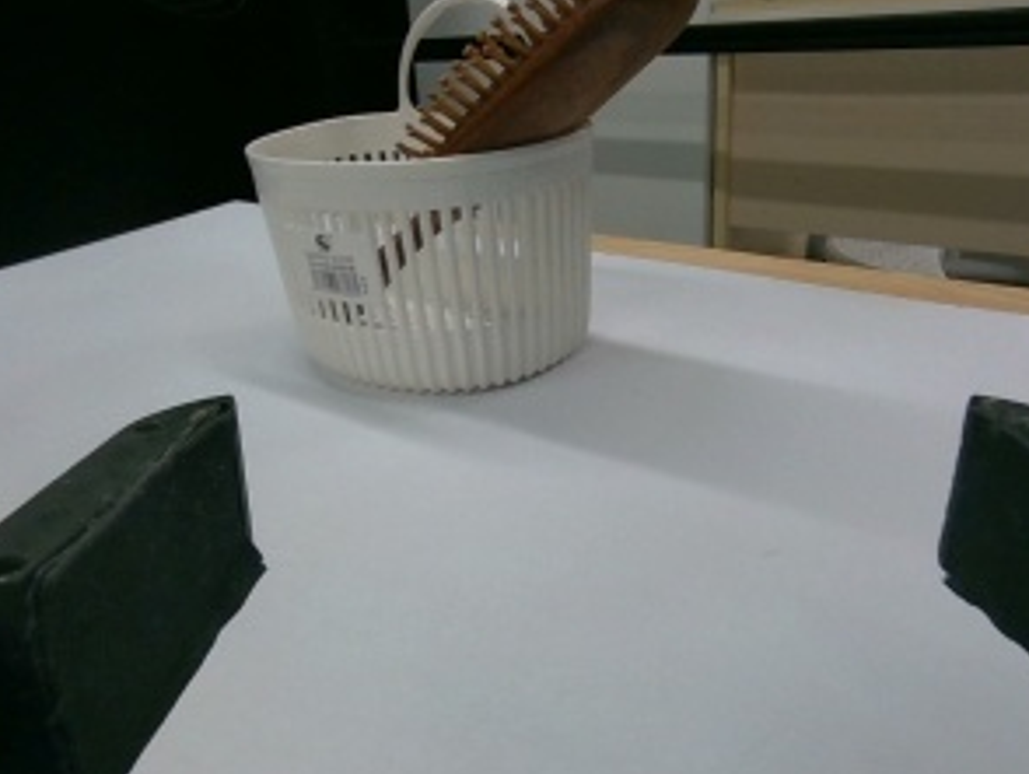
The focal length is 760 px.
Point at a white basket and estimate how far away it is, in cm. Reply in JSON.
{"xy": [432, 246], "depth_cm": 29.3}
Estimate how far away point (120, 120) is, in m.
1.395
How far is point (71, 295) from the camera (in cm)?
49.5
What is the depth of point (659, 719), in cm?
17.5
